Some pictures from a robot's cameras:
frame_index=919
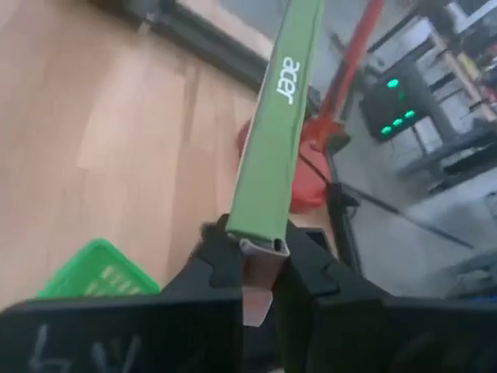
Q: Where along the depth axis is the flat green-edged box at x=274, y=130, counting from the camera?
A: 0.3 feet
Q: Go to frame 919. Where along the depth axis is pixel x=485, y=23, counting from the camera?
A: 10.6 feet
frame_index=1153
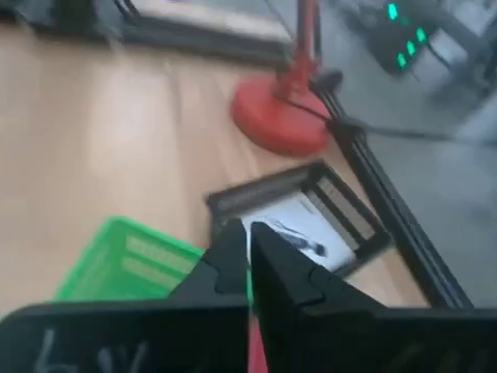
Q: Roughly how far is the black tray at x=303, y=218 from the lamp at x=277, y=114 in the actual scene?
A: 0.5 feet
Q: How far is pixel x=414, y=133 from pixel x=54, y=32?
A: 8.9 feet
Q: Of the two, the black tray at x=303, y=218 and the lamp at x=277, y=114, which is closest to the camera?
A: The black tray
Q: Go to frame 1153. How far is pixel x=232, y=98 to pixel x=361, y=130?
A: 0.6 feet
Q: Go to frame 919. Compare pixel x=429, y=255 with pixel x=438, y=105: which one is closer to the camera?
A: Pixel x=429, y=255
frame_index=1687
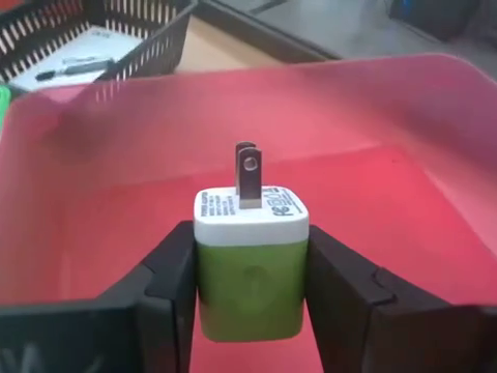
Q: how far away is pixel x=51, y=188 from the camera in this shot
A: 0.6 feet
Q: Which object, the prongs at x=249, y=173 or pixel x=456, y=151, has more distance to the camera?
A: Pixel x=456, y=151
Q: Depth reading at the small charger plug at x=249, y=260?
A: 0.3 feet
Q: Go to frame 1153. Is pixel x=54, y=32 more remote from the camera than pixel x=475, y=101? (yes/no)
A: No
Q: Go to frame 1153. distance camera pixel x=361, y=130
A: 1.5 feet
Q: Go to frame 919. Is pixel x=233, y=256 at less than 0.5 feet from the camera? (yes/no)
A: Yes
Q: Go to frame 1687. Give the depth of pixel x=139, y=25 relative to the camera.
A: 0.9 feet
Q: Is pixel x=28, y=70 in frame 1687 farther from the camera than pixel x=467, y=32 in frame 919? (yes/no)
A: No
